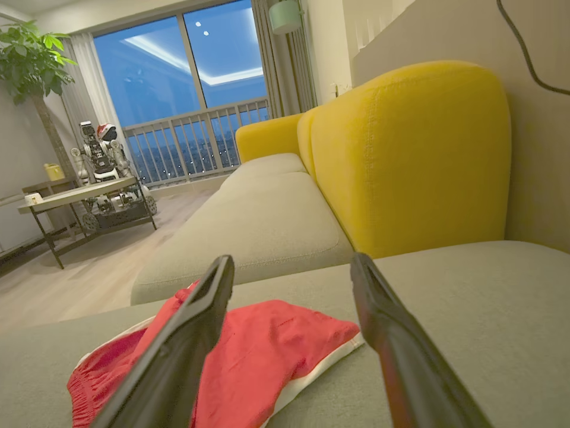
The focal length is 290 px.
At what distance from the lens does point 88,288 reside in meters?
1.521

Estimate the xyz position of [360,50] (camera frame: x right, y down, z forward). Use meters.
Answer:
(0.361, -0.784, 1.396)

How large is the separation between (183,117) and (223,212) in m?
2.764

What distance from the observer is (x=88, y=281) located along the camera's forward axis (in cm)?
159.8

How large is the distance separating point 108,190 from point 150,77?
6.505ft

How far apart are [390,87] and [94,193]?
191.7cm

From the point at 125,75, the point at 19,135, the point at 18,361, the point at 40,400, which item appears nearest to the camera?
the point at 40,400

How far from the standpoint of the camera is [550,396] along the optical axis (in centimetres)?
22.1

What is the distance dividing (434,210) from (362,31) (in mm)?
1346

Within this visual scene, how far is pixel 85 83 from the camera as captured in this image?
10.172 feet

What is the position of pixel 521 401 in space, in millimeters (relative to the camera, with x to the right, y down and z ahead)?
(186, 148, 223)

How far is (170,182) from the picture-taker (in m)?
3.596

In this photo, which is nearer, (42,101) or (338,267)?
(338,267)

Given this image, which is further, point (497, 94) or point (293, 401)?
point (497, 94)

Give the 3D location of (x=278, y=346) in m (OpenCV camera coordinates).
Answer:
(-0.006, 0.128, 0.286)

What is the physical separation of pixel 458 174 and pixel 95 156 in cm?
273.7

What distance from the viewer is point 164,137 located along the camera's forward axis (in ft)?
11.277

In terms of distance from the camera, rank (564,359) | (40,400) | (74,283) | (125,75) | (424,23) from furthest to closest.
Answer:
(125,75)
(74,283)
(424,23)
(40,400)
(564,359)

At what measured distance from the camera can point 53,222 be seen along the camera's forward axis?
248.2 cm

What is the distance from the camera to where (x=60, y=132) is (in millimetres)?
2884

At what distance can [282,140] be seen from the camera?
2.482m

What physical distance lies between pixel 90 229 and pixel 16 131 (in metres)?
1.112

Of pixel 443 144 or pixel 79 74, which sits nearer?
pixel 443 144
